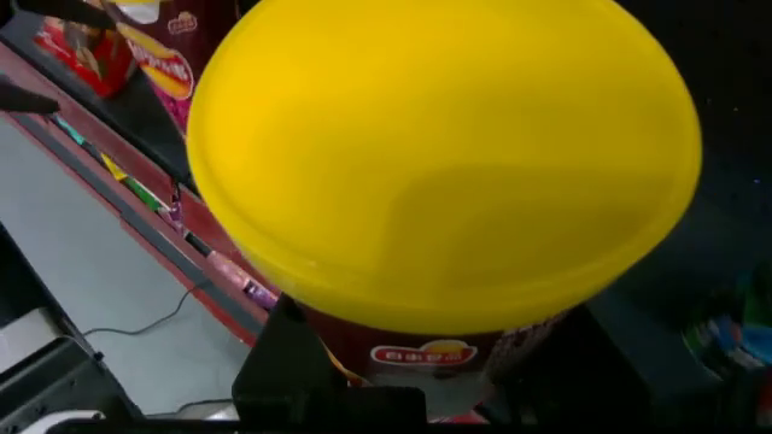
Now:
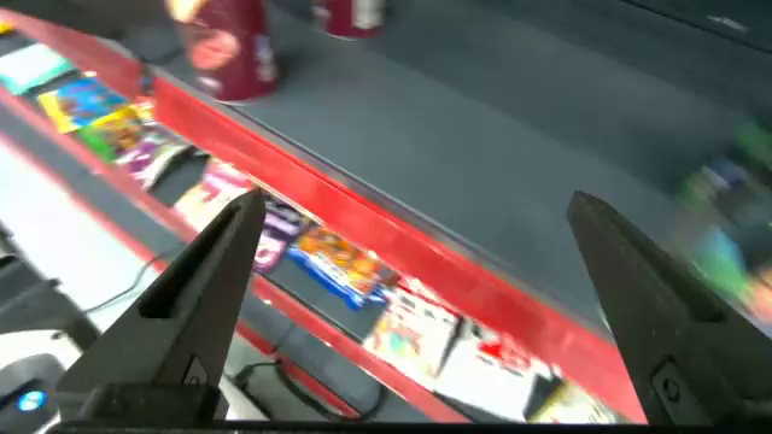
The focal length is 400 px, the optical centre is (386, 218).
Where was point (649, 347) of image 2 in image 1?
on the gripper
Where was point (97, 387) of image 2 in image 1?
on the gripper
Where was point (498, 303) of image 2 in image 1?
out of view
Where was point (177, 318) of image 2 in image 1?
on the gripper
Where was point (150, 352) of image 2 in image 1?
on the gripper
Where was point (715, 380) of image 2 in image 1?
on the gripper
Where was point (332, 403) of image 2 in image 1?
out of view
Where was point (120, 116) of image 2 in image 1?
hidden
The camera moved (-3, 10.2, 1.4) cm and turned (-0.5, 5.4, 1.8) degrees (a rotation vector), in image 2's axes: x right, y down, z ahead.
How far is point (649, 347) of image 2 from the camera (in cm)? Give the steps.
Same point in image 1: it moves with the camera, so can't triangulate
Depth by eye ≈ 8.7 cm
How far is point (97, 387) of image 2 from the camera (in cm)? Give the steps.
Same point in image 1: it moves with the camera, so can't triangulate
Depth by eye ≈ 6.3 cm
